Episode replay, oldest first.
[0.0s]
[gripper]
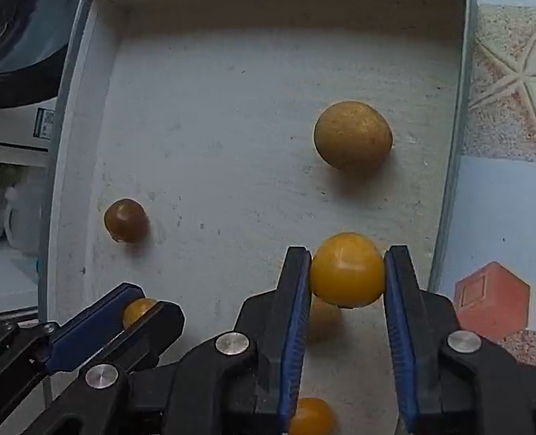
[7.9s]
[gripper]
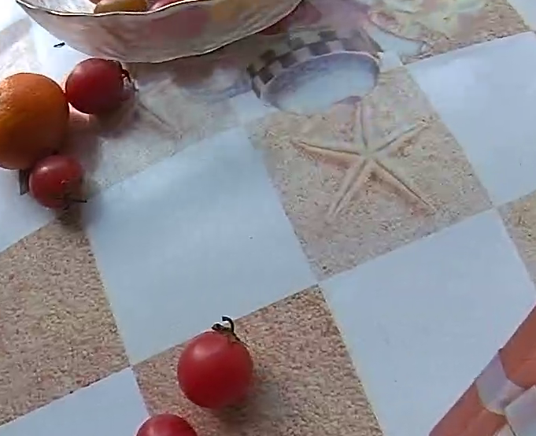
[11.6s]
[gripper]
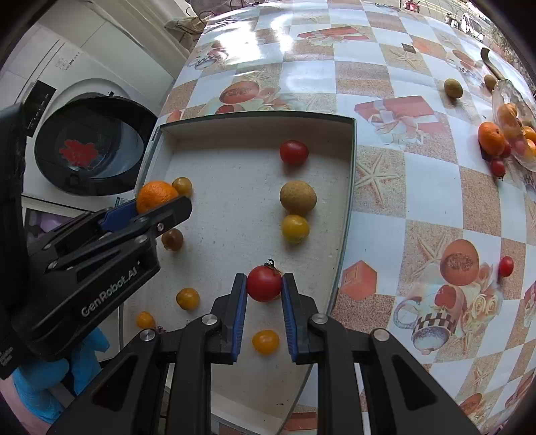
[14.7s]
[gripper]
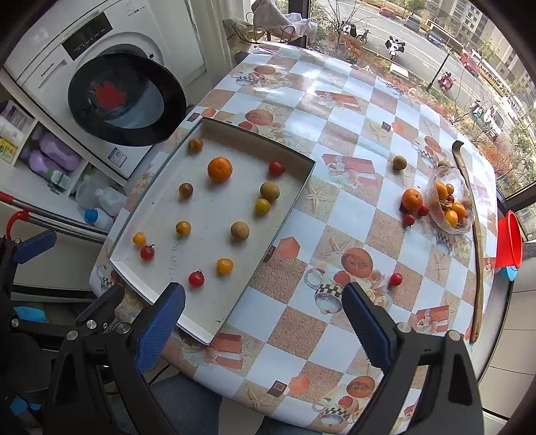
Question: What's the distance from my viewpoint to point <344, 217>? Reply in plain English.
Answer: Maybe 290 millimetres.

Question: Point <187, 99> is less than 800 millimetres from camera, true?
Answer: No.

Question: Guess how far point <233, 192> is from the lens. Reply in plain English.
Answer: 303 millimetres.

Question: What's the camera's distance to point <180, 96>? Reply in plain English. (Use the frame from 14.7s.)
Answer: Depth: 503 millimetres.

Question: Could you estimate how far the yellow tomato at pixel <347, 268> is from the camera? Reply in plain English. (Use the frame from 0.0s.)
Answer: 106 millimetres or so.

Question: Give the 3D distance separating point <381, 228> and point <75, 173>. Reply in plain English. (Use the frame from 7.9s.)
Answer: It comes to 105 millimetres.

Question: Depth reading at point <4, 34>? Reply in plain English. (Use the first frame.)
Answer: The camera is 734 millimetres from point <4, 34>.

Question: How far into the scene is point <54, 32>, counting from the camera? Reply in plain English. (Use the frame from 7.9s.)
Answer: About 155 millimetres.

